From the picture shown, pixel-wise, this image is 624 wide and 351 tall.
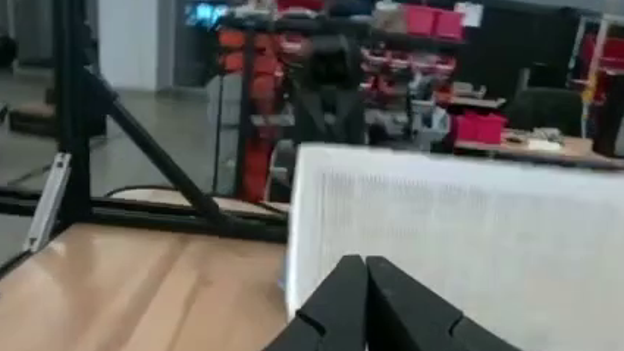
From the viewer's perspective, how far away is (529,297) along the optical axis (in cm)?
44.5

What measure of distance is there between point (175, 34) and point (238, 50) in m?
2.541

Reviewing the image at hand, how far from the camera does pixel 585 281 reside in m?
0.440

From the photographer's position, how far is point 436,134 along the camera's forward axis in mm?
2220

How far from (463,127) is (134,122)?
184.7cm

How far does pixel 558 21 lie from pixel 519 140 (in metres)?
1.777

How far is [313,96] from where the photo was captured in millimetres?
510

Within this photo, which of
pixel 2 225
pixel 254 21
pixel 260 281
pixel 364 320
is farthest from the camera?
pixel 254 21

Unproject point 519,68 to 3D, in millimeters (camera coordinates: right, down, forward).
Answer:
(1567, -808, 3620)

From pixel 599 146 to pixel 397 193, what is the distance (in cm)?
228.2

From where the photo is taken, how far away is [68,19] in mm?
645

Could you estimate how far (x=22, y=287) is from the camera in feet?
1.773

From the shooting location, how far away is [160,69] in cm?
482.7

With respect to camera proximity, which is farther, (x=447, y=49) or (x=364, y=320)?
(x=447, y=49)

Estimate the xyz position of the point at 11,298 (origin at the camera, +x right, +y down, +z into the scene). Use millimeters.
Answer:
(-330, 135, 516)

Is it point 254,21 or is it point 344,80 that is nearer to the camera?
point 344,80

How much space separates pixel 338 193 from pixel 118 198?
50.1cm

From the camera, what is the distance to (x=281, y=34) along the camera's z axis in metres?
2.326

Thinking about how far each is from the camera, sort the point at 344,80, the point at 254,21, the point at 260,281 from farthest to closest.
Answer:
the point at 254,21 > the point at 260,281 > the point at 344,80

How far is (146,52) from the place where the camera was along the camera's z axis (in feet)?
15.744

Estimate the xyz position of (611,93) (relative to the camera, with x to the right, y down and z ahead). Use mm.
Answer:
(1386, -379, 2200)

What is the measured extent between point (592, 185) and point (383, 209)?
7.37 inches

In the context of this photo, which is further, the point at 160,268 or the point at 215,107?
the point at 215,107
